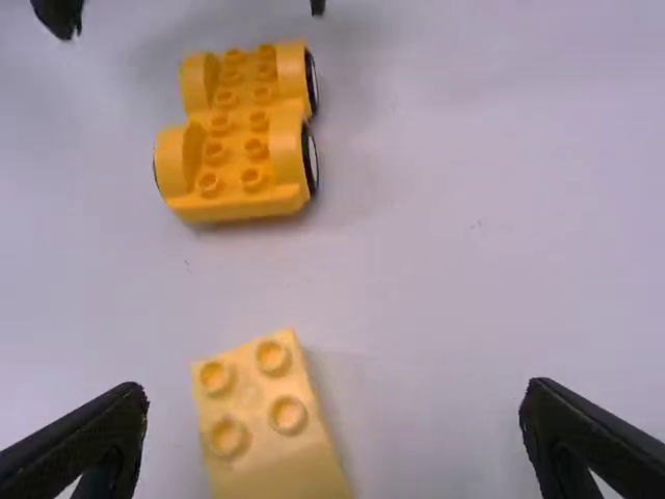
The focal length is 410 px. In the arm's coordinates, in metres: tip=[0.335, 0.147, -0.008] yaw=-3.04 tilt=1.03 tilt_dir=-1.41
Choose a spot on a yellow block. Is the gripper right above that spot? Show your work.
Yellow block: pixel (272, 443)
Where the gripper would land: (348, 429)
Error right in the picture ≈ -0.018 m
Error up in the picture ≈ -0.007 m
Picture right, in the arm's axes = (cos(yaw), sin(yaw)) = (cos(-3.04), sin(-3.04)) = (-0.995, -0.101)
Picture up, in the arm's axes = (-sin(yaw), cos(yaw)) = (0.101, -0.995)
Move = error right × picture right + error up × picture up = -0.018 × (-0.995, -0.101) + (-0.007) × (0.101, -0.995) = (0.017, 0.009) m
Goal = tip + move = (0.335, 0.147) + (0.017, 0.009) = (0.352, 0.156) m
Length of the move = √(0.017² + 0.009²) = 0.019 m
Lined up (within 0.02 m)? 0.019 < 0.02, so yes
